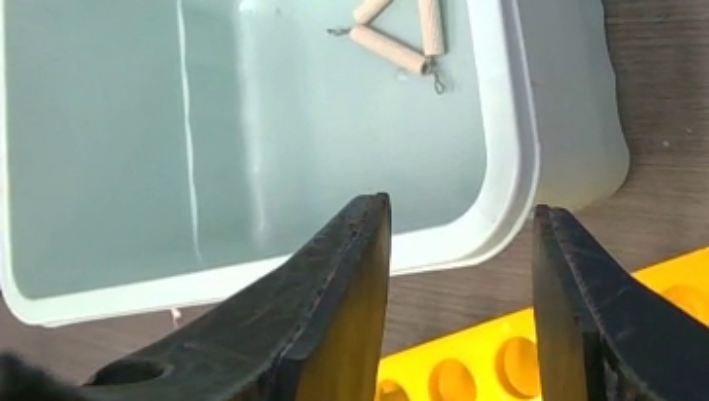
Camera distance of the surface at [76, 285]?
(A) 43.8 cm
(B) 20.8 cm
(C) 92.1 cm
Answer: (A) 43.8 cm
Please tell me whether the surface at [618, 285] or the surface at [78, 65] is farther from the camera.
(A) the surface at [618, 285]
(B) the surface at [78, 65]
Answer: (B) the surface at [78, 65]
Between the surface at [341, 222] and the surface at [485, 217], which is at greater depth?
(A) the surface at [341, 222]
(B) the surface at [485, 217]
Answer: (B) the surface at [485, 217]
how far is it the surface at [466, 226] to the surface at [285, 390]
(A) 10.5 cm
(B) 18.3 cm
Answer: (B) 18.3 cm
What's the spatial distance between the surface at [618, 285] and the surface at [485, 217]?
(A) 124.0 cm
(B) 30.1 cm
(C) 61.0 cm
(D) 14.8 cm
Answer: (D) 14.8 cm
depth check: the surface at [285, 390] vs the surface at [466, 226], which is farther
(A) the surface at [466, 226]
(B) the surface at [285, 390]
Answer: (A) the surface at [466, 226]
If you measured straight from the surface at [76, 285] to the surface at [78, 65] with a ruler, what would you get?
(A) 22.8 cm
(B) 11.5 cm
Answer: (B) 11.5 cm
